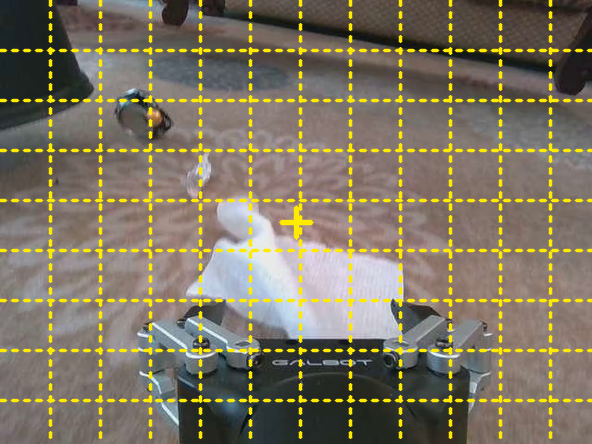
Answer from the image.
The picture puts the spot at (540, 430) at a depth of 8.9 inches.
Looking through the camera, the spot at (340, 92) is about 34.5 inches away.
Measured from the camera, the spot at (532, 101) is 42.8 inches away.
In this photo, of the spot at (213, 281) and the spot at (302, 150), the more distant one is the spot at (302, 150).
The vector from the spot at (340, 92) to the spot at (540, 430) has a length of 31.2 inches.
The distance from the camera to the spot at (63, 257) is 11.9 inches.
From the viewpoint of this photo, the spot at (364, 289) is 12.1 inches away.
